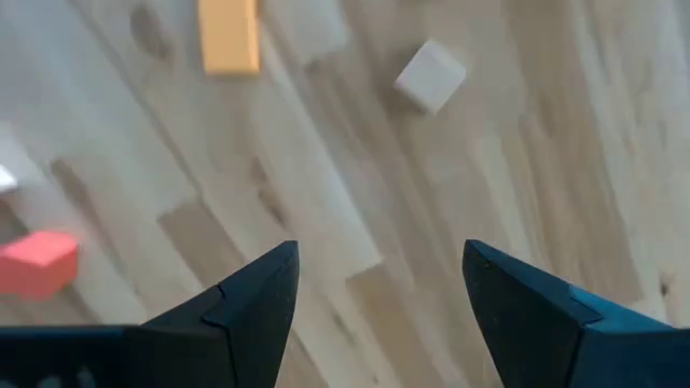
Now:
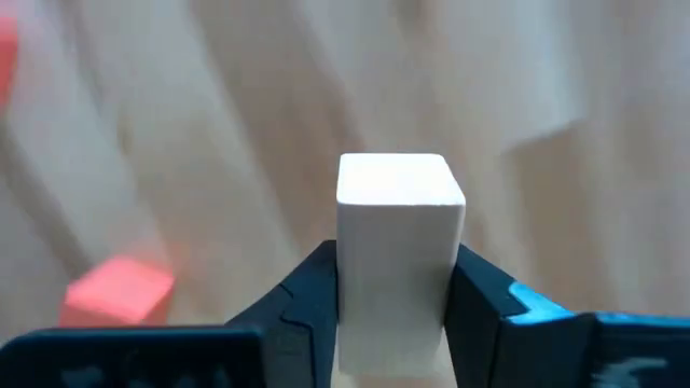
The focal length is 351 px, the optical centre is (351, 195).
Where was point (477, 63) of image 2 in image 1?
[320, 233]
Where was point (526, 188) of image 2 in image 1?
[363, 293]
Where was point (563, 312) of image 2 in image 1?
on the gripper
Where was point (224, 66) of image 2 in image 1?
[183, 246]
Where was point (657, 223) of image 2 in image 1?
[447, 306]
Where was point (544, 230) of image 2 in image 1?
[380, 314]
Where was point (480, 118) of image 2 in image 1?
[328, 260]
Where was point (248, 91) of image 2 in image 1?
[197, 257]
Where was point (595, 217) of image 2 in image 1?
[409, 305]
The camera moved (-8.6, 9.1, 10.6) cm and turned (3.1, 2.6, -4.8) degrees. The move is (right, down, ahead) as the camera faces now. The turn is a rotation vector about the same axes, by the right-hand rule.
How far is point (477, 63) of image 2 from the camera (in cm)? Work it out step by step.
Match in image 1: (320, 233)
Lens distortion: small
Without the rotation = (320, 233) rotated by (-3.1, -2.6, 4.8) degrees = (300, 249)
Disparity in y = 249 - 63 = 186 px
Pixels from centre = 249 - 195 = 54 px
Depth = (focal length · move down - pixels from centre · move ahead) / disparity = (351 · 9.1 - 54 · 10.6) / 186 = (3194.1 - 572.4) / 186 = 2621.7 / 186 = 14.1 cm
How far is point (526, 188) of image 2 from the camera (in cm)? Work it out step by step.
Match in image 1: (363, 293)
Lens distortion: small
Without the rotation = (363, 293) rotated by (-3.1, -2.6, 4.8) degrees = (338, 314)
Disparity in x = 338 - 526 = -188 px
Pixels from centre = 338 - 351 = -13 px
Depth = (focal length · move right - pixels from centre · move ahead) / disparity = (351 · (-8.6) - (-13) · 10.6) / (-188) = (-3018.6 - (-137.8)) / (-188) = -2880.8 / (-188) = 15.3 cm
